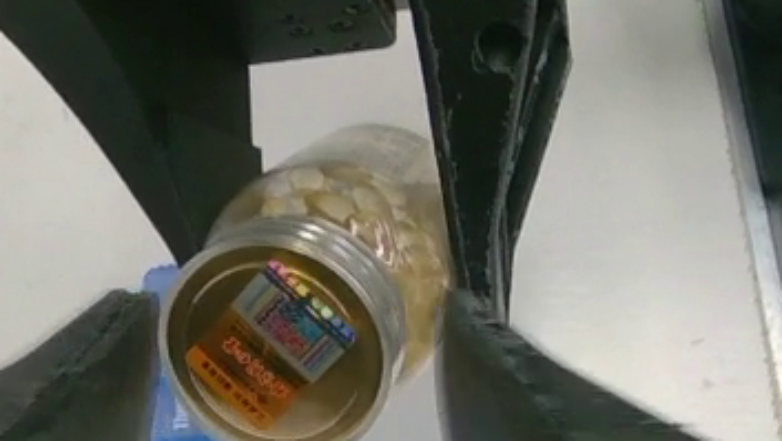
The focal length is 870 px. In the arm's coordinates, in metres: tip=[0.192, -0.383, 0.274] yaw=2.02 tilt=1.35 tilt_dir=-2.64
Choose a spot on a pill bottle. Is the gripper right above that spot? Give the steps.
Pill bottle: at (309, 300)
Going straight down, the gripper lands at: (294, 313)
Gap right in the image ≈ 0.005 m
Gap up in the image ≈ -0.003 m
Image right, in the arm's axes = (cos(yaw), sin(yaw)) = (cos(2.02), sin(2.02)) = (-0.434, 0.901)
Image up, in the arm's axes = (-sin(yaw), cos(yaw)) = (-0.901, -0.434)
Move = gap right · image right + gap up · image up = 0.005 · (-0.434, 0.901) + (-0.003) · (-0.901, -0.434) = (0.001, 0.006) m
New position = tip + move = (0.192, -0.383) + (0.001, 0.006) = (0.193, -0.377) m
Length of the move = √(0.001² + 0.006²) = 0.006 m
Lined up (within 0.02 m)? 0.006 < 0.02, so yes
